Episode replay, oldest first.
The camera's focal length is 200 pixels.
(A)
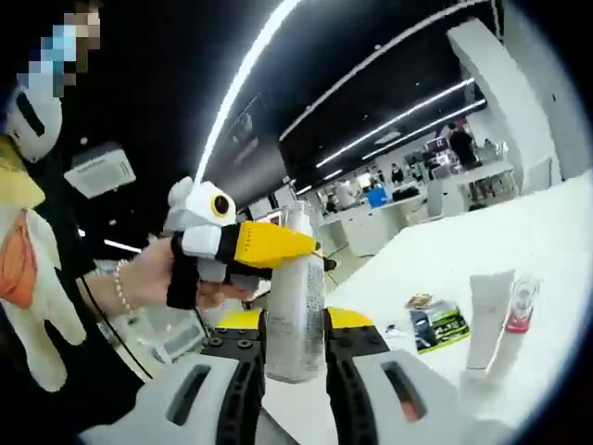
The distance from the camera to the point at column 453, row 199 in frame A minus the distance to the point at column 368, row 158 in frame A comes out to -4.05 metres.
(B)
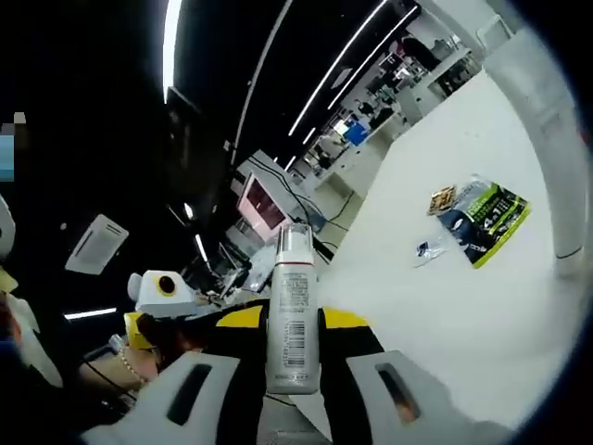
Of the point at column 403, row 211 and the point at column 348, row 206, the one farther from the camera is the point at column 348, row 206.
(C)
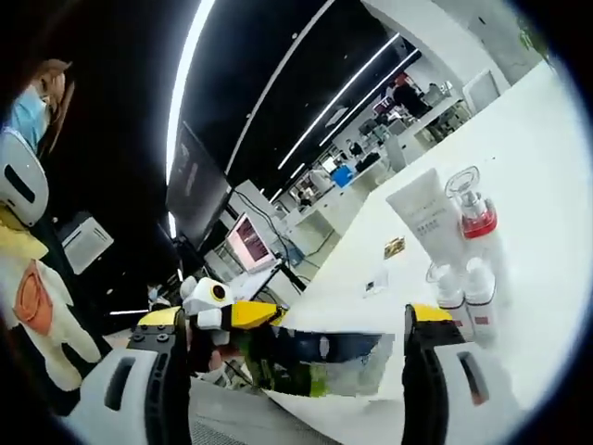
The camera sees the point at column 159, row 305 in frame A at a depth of 0.17 metres.
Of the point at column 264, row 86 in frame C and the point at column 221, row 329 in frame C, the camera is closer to the point at column 221, row 329 in frame C.
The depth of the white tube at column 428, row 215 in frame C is 0.16 metres.
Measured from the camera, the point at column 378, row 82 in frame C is 4.40 metres away.
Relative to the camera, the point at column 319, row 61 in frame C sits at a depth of 2.64 metres.
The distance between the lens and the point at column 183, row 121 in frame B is 0.52 metres.
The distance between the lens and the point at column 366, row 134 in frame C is 4.78 metres.
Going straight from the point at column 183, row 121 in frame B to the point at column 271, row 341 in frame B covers 0.68 metres.
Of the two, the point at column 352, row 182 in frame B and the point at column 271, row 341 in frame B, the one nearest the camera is the point at column 271, row 341 in frame B.
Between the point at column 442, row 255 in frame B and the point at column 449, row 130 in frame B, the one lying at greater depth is the point at column 449, row 130 in frame B.
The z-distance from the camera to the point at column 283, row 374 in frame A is 0.08 metres.
